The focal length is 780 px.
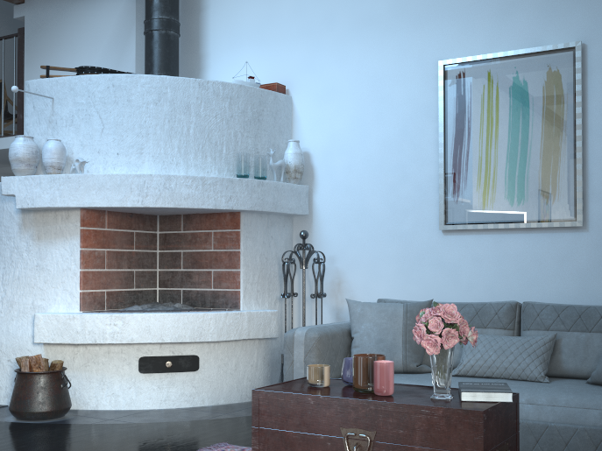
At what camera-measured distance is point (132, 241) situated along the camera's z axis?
19.0 ft

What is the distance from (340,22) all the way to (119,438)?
341cm

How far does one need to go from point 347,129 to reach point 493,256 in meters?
1.47

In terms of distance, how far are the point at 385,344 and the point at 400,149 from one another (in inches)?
65.9

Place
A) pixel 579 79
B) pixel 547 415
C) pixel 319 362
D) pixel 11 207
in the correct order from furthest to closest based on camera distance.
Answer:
1. pixel 11 207
2. pixel 579 79
3. pixel 319 362
4. pixel 547 415

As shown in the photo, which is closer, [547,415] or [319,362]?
[547,415]

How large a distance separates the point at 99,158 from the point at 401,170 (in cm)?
213

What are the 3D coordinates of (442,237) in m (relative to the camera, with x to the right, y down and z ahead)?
(0.99, 0.09, 5.41)

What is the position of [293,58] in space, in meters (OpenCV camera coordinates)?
(-0.06, -1.31, 6.13)

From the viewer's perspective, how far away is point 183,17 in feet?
22.1

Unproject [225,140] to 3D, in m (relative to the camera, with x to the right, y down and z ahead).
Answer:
(-0.54, -0.61, 5.63)

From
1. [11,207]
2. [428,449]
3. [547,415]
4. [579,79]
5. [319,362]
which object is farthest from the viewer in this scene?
[11,207]

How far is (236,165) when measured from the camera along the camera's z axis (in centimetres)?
567

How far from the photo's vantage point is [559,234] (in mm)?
4996

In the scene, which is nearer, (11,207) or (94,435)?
(94,435)

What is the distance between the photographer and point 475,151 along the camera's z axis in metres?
5.29

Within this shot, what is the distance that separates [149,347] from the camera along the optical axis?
5.33 metres

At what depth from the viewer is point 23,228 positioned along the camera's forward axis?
18.3 feet

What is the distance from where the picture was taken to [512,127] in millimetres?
5163

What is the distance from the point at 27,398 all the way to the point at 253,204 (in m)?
1.97

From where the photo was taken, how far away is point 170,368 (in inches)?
210

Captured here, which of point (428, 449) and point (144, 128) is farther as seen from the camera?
point (144, 128)

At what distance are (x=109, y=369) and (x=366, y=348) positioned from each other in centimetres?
187
